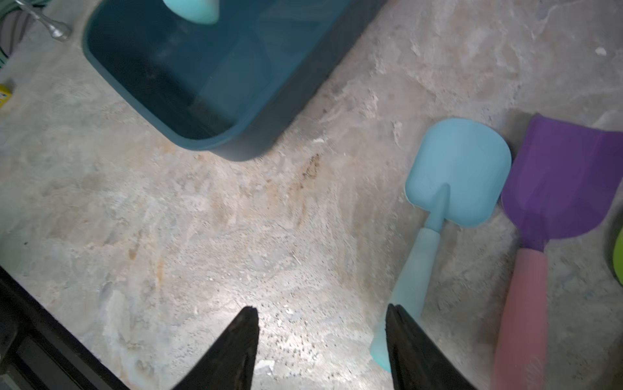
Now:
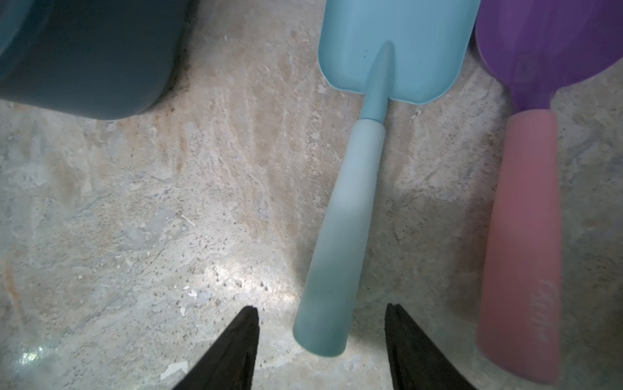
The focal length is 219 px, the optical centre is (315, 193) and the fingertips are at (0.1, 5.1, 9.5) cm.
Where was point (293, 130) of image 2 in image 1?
[378, 219]
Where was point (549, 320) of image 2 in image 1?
[536, 382]
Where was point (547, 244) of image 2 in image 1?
[536, 334]
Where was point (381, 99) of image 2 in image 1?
[440, 218]
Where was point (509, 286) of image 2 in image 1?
[512, 356]
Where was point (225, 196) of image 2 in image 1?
[325, 250]
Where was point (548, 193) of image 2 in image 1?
[539, 303]
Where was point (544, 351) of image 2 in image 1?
out of view
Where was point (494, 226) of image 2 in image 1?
[505, 315]
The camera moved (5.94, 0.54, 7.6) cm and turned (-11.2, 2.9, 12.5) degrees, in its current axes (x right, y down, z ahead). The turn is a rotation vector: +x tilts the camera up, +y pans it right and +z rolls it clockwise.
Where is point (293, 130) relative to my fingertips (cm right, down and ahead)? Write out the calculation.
In image 1: (378, 219)
Lens distortion: small
Without the rotation = (378, 219) rotated by (11.2, -2.9, -12.5) degrees = (366, 163)
Parallax in x = 366 - 293 = 73 px
Pixels from centre = 366 - 315 = 51 px
Depth = (focal length * move right - pixels from centre * move ahead) / parallax = (219 * 5.94 - 51 * 7.6) / 73 = (1300.86 - 387.6) / 73 = 913.26 / 73 = 12.5 cm
Right of the camera: about -1.3 cm
Down from the camera: about -3.4 cm
Offset = (right, down, depth) - fingertips = (-1.3, -3.4, 12.5) - (0.1, 5.1, 9.5) = (-1.4, -8.5, 3.0) cm
Between the fingers? no
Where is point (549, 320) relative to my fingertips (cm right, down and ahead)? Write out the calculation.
In image 1: (536, 382)
Lens distortion: small, but non-square pixels can throw off triangulation
Depth by eye: about 8.0 cm
Right of the camera: about 8.6 cm
Down from the camera: about 4.4 cm
Offset = (right, down, depth) - fingertips = (8.6, 4.4, 8.0) - (0.1, 5.1, 9.5) = (8.5, -0.7, -1.5) cm
Between the fingers? no
